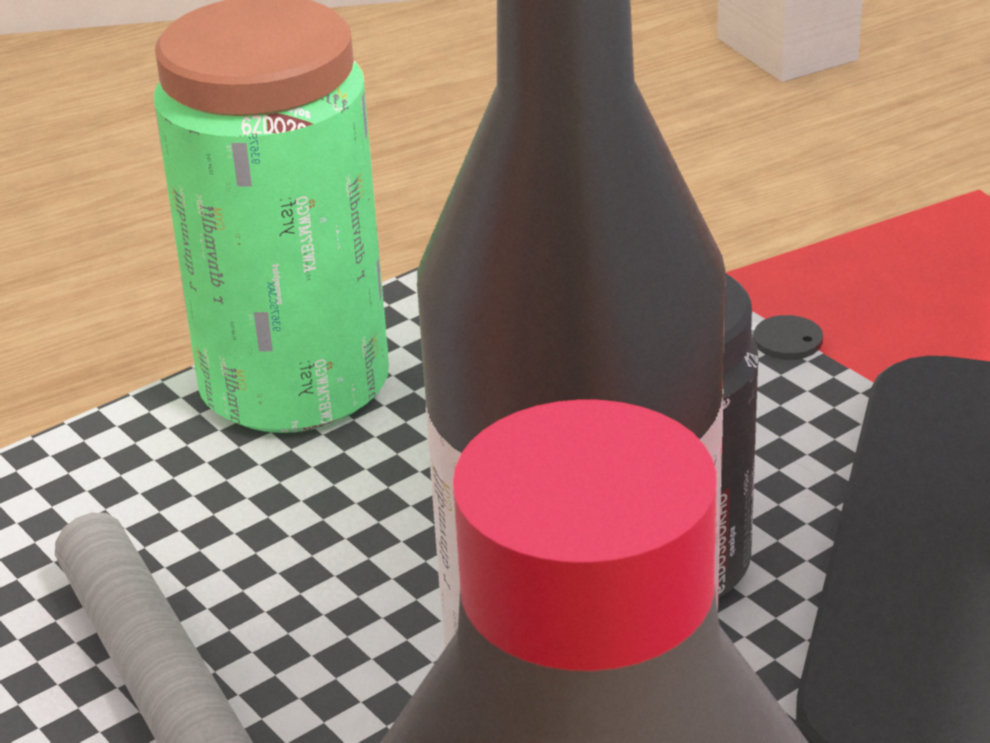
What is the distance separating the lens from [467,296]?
48.1cm

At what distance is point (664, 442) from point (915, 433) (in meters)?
0.52

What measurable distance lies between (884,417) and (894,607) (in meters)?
0.10

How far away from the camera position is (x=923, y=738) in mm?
612

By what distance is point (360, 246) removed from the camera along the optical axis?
738mm

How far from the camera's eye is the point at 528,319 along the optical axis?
0.47 metres

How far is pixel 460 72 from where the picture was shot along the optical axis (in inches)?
114.60

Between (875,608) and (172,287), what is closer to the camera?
(875,608)

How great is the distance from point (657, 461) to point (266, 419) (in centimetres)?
53.5

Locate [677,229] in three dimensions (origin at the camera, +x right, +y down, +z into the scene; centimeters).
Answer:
(4.3, -3.3, 48.0)

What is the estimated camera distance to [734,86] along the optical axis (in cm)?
283.9

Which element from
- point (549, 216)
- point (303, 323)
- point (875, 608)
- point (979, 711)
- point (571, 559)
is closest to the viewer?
point (571, 559)

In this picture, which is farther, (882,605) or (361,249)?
(361,249)

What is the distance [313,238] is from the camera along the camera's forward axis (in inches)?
28.33

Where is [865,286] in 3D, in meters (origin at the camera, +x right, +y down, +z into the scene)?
(0.151, -0.034, 0.835)

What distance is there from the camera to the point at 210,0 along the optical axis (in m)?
3.08

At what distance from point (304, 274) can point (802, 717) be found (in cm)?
23.6
